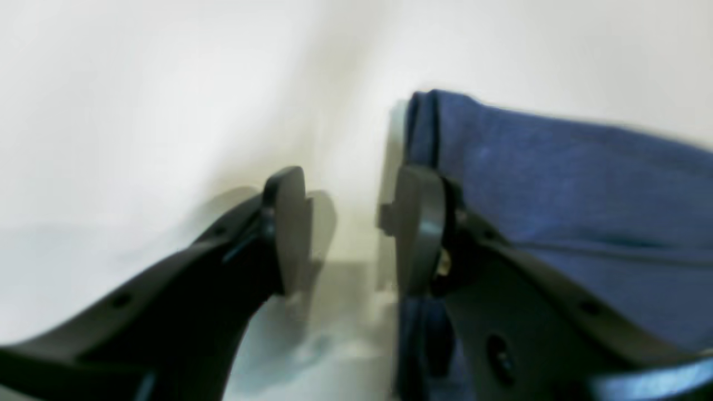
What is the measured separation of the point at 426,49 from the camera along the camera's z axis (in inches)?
6.70

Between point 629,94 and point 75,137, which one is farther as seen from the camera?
point 629,94

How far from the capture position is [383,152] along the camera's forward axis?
17.1cm

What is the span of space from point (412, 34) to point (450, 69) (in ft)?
0.10

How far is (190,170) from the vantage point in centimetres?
14.4

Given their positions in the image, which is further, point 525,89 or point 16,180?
point 525,89

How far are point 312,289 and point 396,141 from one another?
9.6 centimetres

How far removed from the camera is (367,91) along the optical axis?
0.16 metres

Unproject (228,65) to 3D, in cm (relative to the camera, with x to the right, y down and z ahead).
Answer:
(-6.4, -6.6, 14.3)

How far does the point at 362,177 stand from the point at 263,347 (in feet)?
0.35

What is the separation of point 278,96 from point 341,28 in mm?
48

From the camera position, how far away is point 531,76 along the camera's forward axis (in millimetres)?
193

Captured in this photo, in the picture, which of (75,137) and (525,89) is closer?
(75,137)

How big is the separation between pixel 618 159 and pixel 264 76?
228 millimetres

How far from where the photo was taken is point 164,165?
14.1 cm

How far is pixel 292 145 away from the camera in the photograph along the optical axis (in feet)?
0.51

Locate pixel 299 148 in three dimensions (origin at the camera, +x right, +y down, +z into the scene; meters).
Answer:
(-0.033, -0.029, 0.158)

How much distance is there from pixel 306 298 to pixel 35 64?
160 millimetres

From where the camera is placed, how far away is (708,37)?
0.24m

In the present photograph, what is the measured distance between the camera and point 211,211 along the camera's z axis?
149 millimetres

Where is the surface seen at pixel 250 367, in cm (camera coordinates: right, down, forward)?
(-6.1, 9.0, 16.4)
